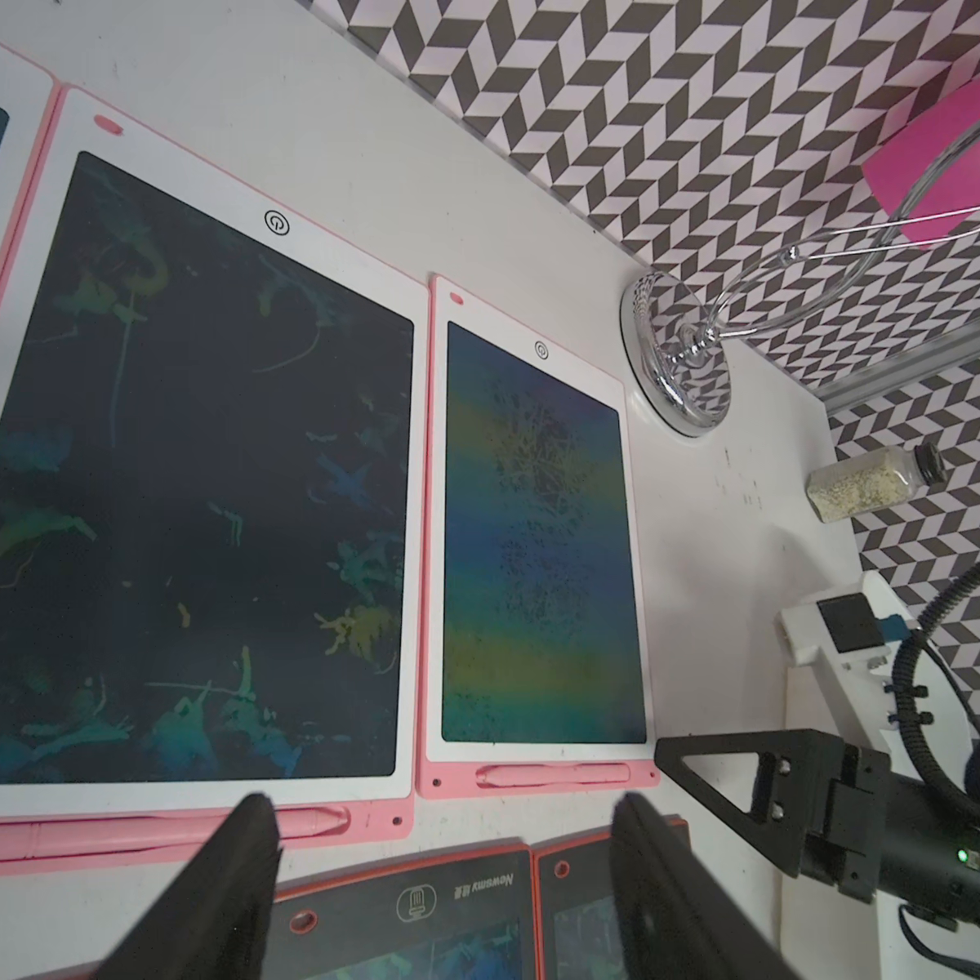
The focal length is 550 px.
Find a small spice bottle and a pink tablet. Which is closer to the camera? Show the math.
Small spice bottle: at (882, 478), depth ≈ 59.0 cm
Pink tablet: at (533, 638), depth ≈ 32.6 cm
Comparison: 32.6 < 59.0
Answer: pink tablet
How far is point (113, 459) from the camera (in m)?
0.217
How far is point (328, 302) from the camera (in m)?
0.299
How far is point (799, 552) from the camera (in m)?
0.577
